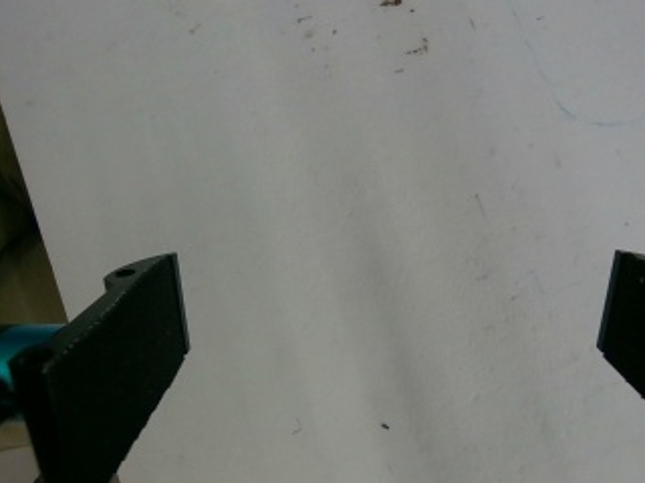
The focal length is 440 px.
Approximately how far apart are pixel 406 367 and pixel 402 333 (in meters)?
0.018

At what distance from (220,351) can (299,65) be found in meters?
0.168

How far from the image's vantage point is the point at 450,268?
0.777ft

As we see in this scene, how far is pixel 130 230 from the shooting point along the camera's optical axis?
0.827 ft

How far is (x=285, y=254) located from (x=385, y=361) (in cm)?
8.0

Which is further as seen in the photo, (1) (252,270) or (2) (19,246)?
(2) (19,246)

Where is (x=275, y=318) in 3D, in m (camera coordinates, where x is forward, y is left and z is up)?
(0.241, 0.025, -0.042)

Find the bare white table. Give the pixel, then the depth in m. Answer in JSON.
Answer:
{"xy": [371, 151], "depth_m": 0.245}

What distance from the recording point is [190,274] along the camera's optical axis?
0.811 feet

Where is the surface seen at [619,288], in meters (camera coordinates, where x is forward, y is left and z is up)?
(0.089, -0.063, -0.010)

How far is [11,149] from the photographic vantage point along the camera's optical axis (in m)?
0.402

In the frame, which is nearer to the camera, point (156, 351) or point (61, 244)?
point (156, 351)

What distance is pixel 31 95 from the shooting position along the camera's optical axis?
26.4cm

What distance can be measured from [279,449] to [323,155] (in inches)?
6.39

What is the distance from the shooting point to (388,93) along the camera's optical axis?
24.8 centimetres

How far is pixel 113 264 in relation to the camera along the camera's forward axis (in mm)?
251

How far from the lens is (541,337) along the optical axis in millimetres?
231

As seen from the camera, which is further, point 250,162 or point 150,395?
point 250,162
